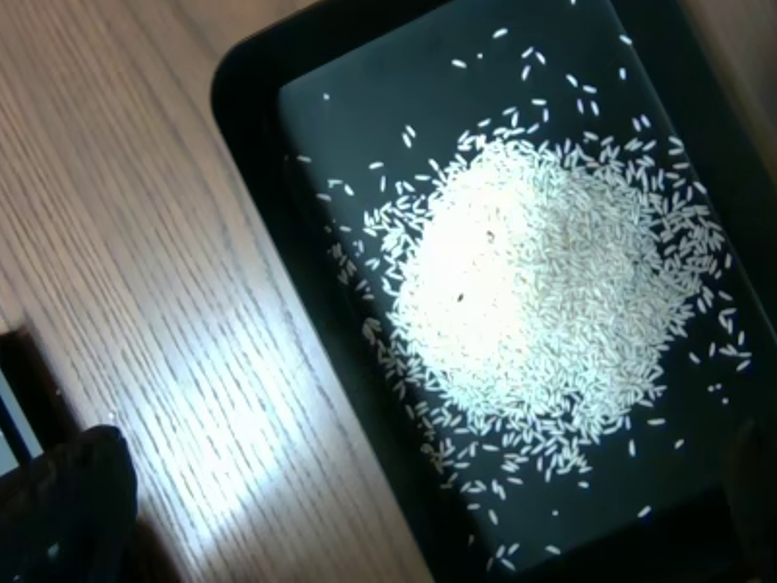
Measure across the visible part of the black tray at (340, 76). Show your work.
True size: about 19.5 cm
Edges: (341, 379), (763, 170)
Size in pixels = sqrt((763 - 341)^2 + (379 - 170)^2) = 471 px
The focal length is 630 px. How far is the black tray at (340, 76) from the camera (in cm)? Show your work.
Distance from the camera = focal length * true size / size in pixels = 630 * 19.5 / 471 = 26.1 cm
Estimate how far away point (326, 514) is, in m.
0.290
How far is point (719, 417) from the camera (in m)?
0.279
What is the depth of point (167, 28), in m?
0.295
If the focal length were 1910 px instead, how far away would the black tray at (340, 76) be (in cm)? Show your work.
Distance from the camera = focal length * true size / size in pixels = 1910 * 19.5 / 471 = 79.1 cm
